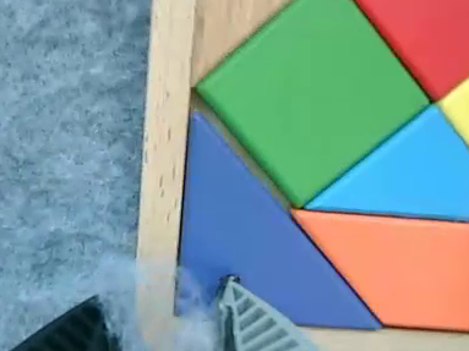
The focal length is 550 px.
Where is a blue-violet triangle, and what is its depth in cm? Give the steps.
Position in the image: (254, 243)
Edge pixels: (202, 289), (292, 216)
Size in pixels = √((292 − 202)² + (289 − 216)²) = 116 px
Physical size ≈ 2.6 cm
Distance = focal length × physical size / size in pixels = 550 × 2.6 / 116 = 12.3 cm
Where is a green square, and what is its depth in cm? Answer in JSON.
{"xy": [314, 87], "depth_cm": 11.5}
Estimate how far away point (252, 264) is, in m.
0.126
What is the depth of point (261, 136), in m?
0.117
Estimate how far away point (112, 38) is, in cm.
12.4
